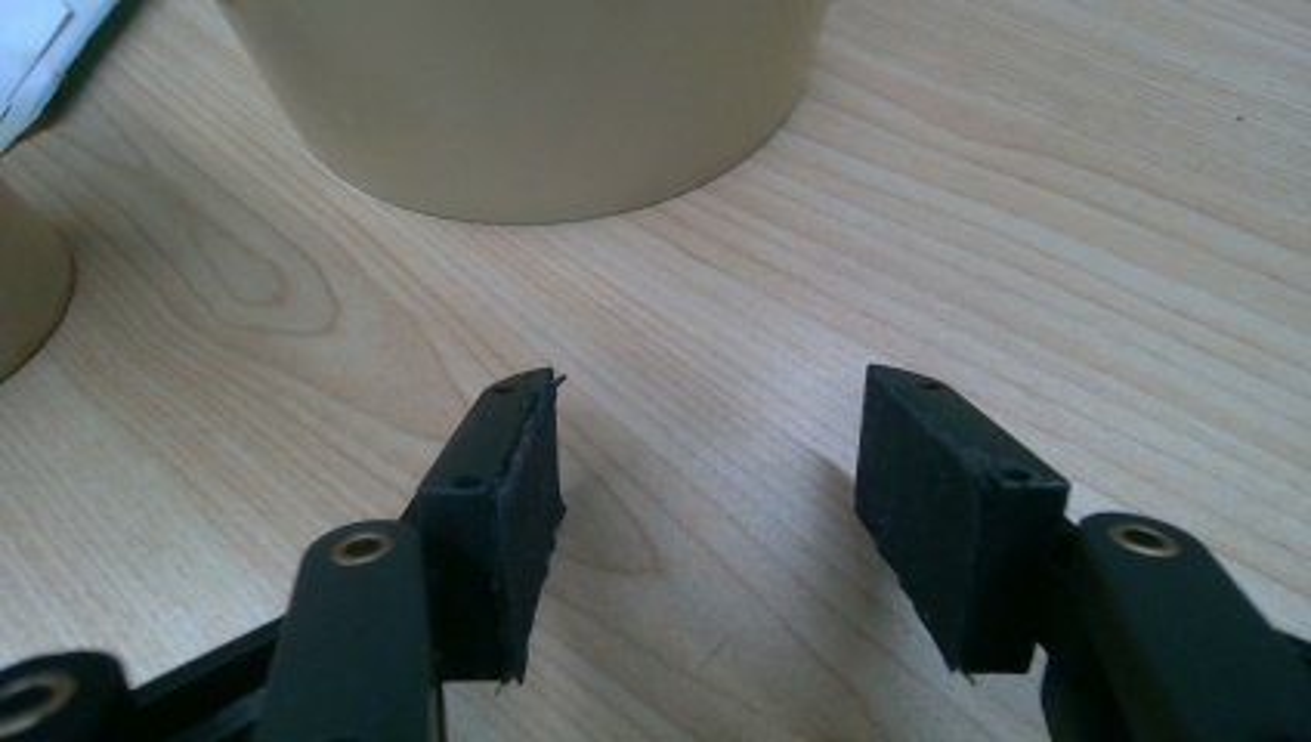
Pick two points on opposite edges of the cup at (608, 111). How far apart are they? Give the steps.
True size ~ 10.5 cm
Edges: (289, 111), (790, 111)
Size in pixels = 790 - 289 = 501 px
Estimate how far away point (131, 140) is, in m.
0.154
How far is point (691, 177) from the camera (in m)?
0.142
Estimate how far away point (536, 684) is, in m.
0.095
